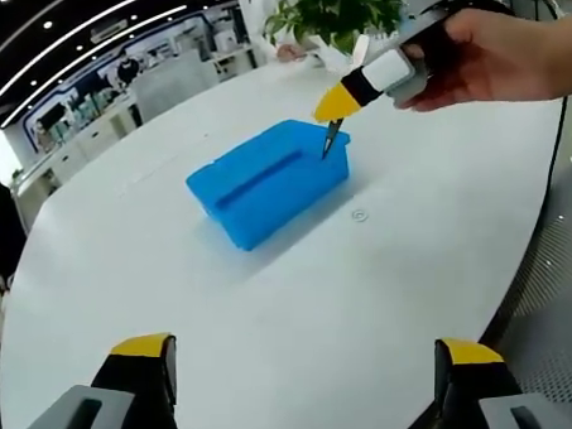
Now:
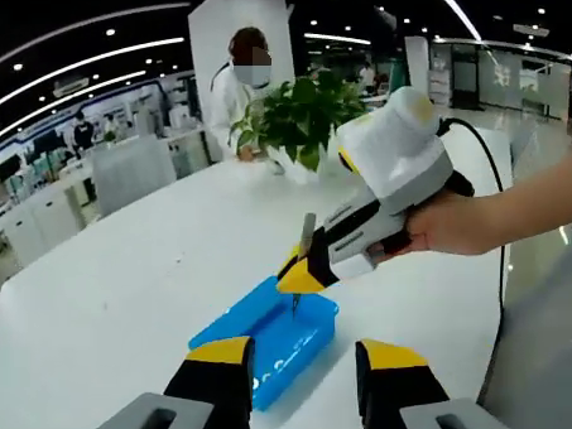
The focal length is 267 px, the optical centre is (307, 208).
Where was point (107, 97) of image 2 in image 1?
[150, 35]
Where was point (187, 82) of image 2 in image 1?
[232, 12]
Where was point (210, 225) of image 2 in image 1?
[243, 107]
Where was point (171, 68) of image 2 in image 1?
[213, 0]
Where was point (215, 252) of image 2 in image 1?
[243, 125]
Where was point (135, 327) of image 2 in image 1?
[153, 193]
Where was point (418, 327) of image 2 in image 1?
[448, 180]
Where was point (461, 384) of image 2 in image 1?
[498, 249]
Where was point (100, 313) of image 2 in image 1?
[124, 190]
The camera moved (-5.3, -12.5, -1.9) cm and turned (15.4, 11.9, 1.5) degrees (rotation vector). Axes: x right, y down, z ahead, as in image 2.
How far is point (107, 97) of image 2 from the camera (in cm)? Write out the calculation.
Same point in image 1: (150, 35)
Lens distortion: too large to triangulate
Estimated depth ≈ 342.7 cm
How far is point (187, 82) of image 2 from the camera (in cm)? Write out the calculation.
Same point in image 1: (232, 12)
Lens distortion: too large to triangulate
Estimated depth ≈ 437.6 cm
